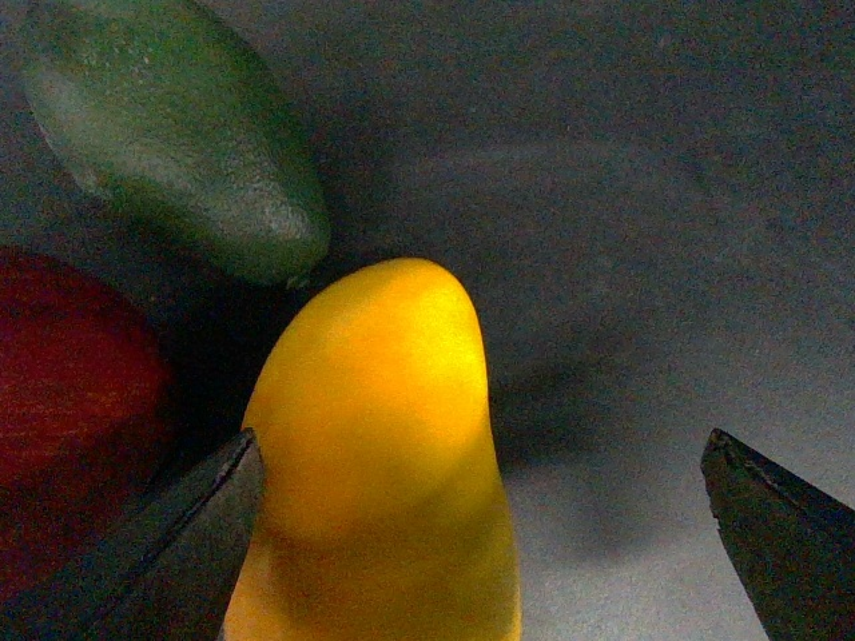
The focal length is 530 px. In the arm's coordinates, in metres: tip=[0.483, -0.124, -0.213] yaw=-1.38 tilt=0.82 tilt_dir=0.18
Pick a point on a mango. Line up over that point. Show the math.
Mango: at (386, 468)
Spot straight below the gripper: (468, 446)
Offset right in the picture ≈ -0.015 m
Offset up in the picture ≈ -0.004 m
Picture right, in the arm's axes = (cos(yaw), sin(yaw)) = (cos(-1.38), sin(-1.38)) = (0.190, -0.982)
Picture up, in the arm's axes = (-sin(yaw), cos(yaw)) = (0.982, 0.190)
Move = offset right * picture right + offset up * picture up = -0.015 * (0.190, -0.982) + (-0.004) * (0.982, 0.190) = (-0.007, 0.014) m
Target = tip + move = (0.483, -0.124) + (-0.007, 0.014) = (0.476, -0.110) m
Distance to move = sqrt((-0.007)^2 + 0.014^2) = 0.016 m
Lined up before the move (within 0.02 m)? 0.016 < 0.02, so yes
